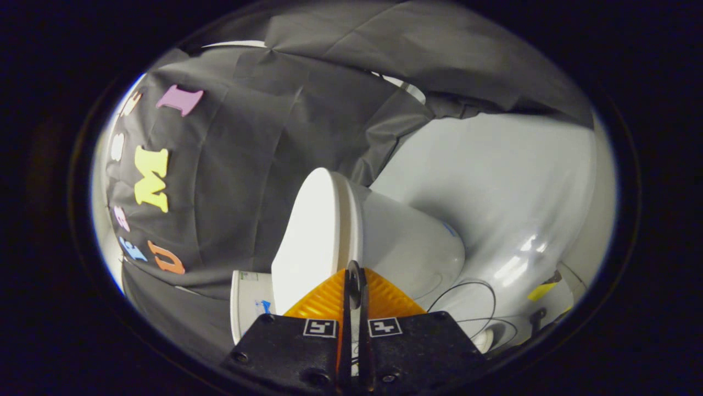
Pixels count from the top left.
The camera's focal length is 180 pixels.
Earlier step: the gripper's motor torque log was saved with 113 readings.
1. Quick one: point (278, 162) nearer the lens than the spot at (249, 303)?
No.
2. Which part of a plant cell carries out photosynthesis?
The chloroplast
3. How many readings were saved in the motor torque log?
113 readings
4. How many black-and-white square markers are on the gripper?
There are two square markers on the gripper.
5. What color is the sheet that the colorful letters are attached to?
Black or dark grey
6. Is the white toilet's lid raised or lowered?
The lid is raised.
